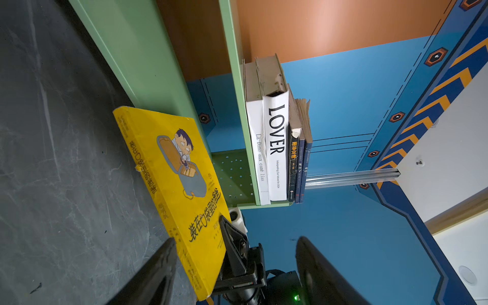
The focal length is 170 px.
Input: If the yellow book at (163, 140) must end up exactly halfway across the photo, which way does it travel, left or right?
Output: right
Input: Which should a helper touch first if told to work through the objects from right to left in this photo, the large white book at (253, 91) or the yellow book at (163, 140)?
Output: the large white book
